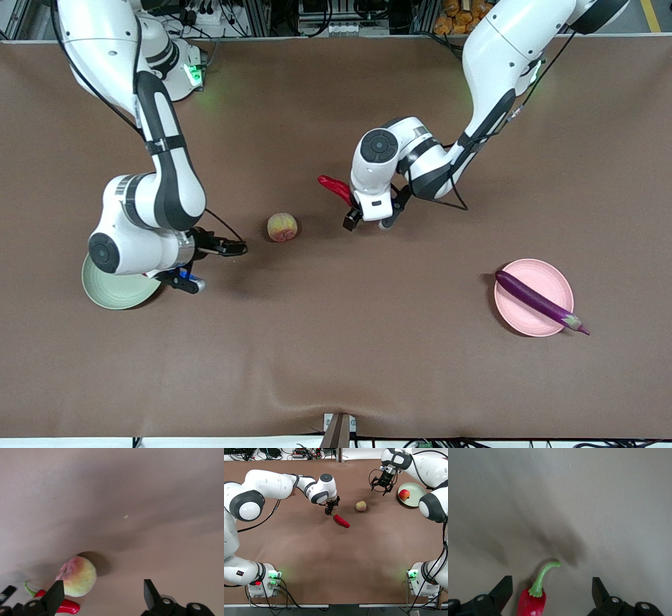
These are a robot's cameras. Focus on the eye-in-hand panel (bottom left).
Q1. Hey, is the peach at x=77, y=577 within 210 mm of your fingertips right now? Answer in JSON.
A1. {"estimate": true}

